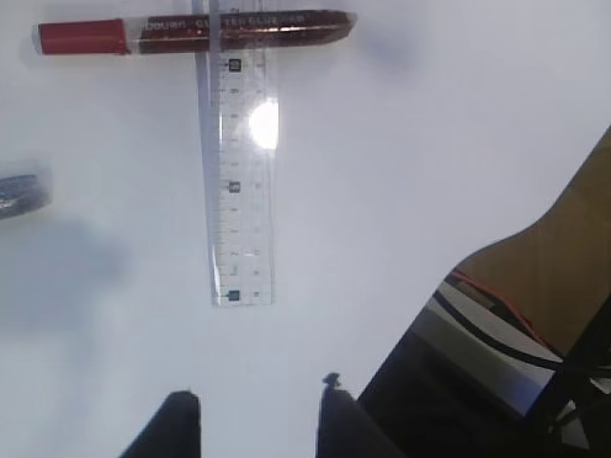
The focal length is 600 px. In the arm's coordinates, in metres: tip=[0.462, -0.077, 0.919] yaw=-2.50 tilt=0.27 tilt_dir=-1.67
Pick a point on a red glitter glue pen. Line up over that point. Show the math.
Red glitter glue pen: at (184, 33)
Going straight down, the gripper lands at: (192, 287)
Error right in the image ≈ -0.002 m
Error up in the image ≈ 0.105 m
Image right, in the arm's axes = (cos(yaw), sin(yaw)) = (cos(-2.50), sin(-2.50)) = (-0.801, -0.598)
Image up, in the arm's axes = (-sin(yaw), cos(yaw)) = (0.598, -0.801)
Move = error right · image right + error up · image up = -0.002 · (-0.801, -0.598) + 0.105 · (0.598, -0.801) = (0.064, -0.083) m
New position = tip + move = (0.462, -0.077) + (0.064, -0.083) = (0.526, -0.160) m
Length of the move = √(0.064² + (-0.083)²) = 0.105 m
Already lined up (within 0.02 m)? 0.105 ≥ 0.02, so no
